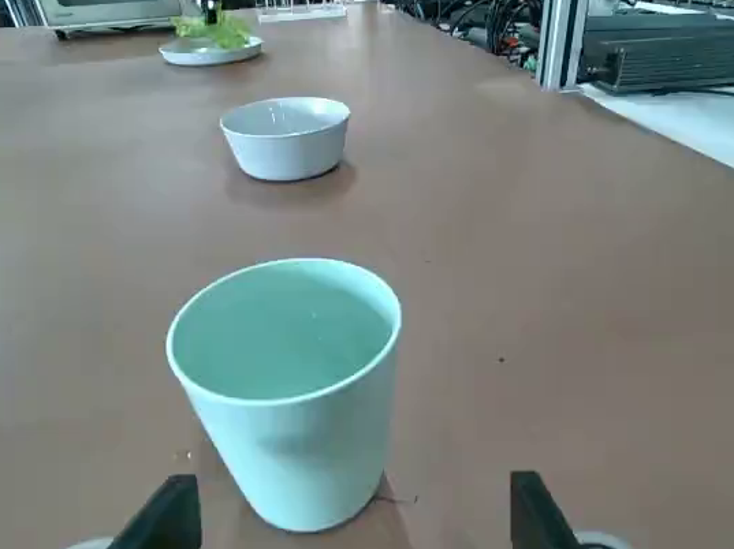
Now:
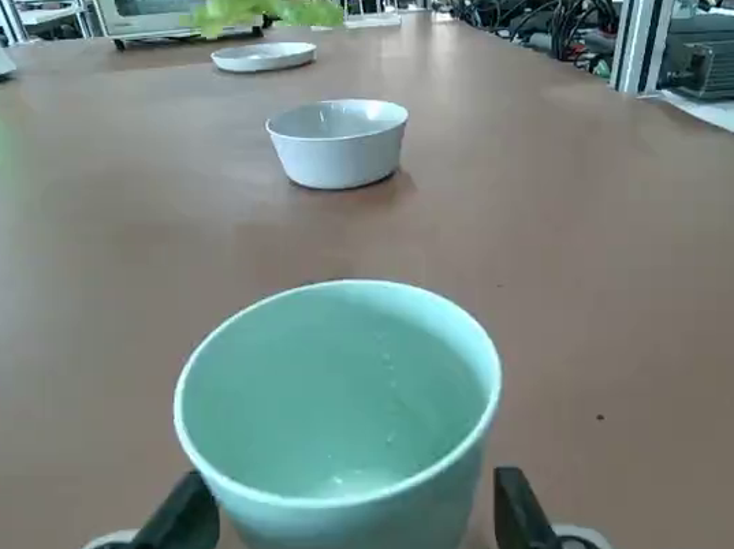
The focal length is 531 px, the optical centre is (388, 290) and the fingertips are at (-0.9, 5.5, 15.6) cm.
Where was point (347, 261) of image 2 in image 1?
[298, 244]
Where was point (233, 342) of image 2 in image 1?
[207, 309]
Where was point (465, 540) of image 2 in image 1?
[388, 450]
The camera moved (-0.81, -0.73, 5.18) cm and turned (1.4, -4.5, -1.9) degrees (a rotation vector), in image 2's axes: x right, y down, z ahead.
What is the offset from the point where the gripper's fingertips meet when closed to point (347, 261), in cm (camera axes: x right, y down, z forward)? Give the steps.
Match in image 1: (298, 244)
Lens distortion: small
With the camera's turn undone = (298, 244) rotated by (-1.4, 4.5, 1.9) degrees = (342, 255)
Disparity in y = 255 - 261 = -6 px, too small to triangulate
Estimated depth ≈ 33.3 cm
Right of the camera = (x - centre x) · depth / focal length = (347 - 388) · 33.3 / 531 = -2.6 cm
Down from the camera = (y - centre y) · depth / focal length = (261 - 290) · 33.3 / 531 = -1.8 cm
Offset = (right, down, depth) - fingertips = (-2.6, -1.8, 33.3) - (-0.9, 5.5, 15.6) = (-1.7, -7.3, 17.7) cm
Between the fingers? no
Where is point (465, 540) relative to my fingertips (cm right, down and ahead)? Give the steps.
Match in image 1: (388, 450)
Lens distortion: small
With the camera's turn undone = (388, 450) rotated by (-1.4, 4.5, 1.9) degrees = (424, 465)
Disparity in y = 465 - 540 = -75 px
Pixels from centre = 465 - 290 = 175 px
Depth = (focal length · move down - pixels from centre · move ahead) / disparity = (531 · (-0.73) - 175 · 5.18) / (-75) = (-387.63 - 906.5) / (-75) = -1294.13 / (-75) = 17.3 cm
Right of the camera = (x - centre x) · depth / focal length = (465 - 388) · 17.3 / 531 = 2.5 cm
Down from the camera = (y - centre y) · depth / focal length = (540 - 290) · 17.3 / 531 = 8.1 cm
Offset = (right, down, depth) - fingertips = (2.5, 8.1, 17.3) - (-0.9, 5.5, 15.6) = (3.4, 2.6, 1.7) cm
Between the fingers? no
